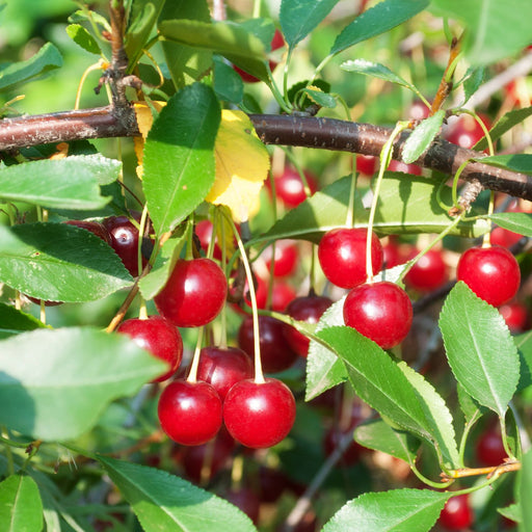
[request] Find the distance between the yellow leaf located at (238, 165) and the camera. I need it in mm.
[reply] Around 283 millimeters
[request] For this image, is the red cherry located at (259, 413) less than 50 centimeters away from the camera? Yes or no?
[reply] Yes
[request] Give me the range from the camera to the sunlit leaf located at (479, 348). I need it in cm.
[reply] Around 28.2 centimeters
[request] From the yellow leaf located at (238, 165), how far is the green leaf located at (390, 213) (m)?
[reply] Around 0.053 meters
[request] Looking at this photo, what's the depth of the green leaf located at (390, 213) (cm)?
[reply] Around 31.0 centimeters
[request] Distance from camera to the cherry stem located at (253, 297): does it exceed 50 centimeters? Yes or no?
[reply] No
